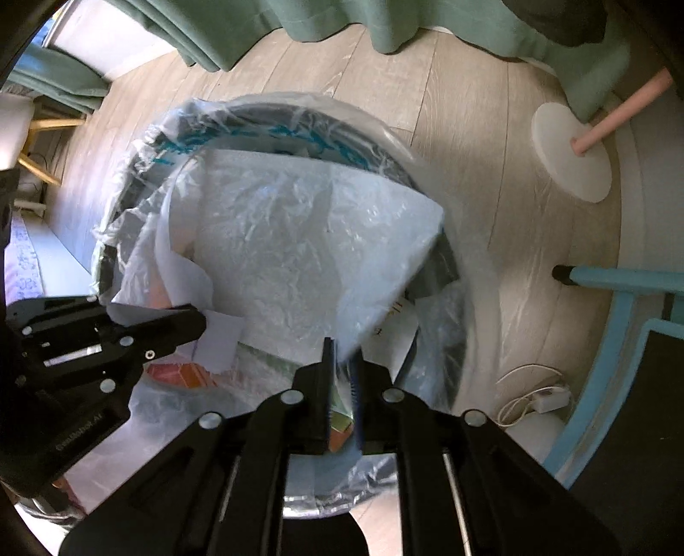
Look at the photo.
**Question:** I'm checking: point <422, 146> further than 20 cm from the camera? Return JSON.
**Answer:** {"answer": true}

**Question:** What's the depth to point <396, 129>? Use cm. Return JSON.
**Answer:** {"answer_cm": 36.8}

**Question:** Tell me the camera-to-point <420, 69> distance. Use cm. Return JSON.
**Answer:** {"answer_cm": 35.2}

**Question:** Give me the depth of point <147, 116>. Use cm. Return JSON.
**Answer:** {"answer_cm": 48.5}

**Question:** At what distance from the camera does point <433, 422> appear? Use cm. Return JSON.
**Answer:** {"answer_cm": 6.5}

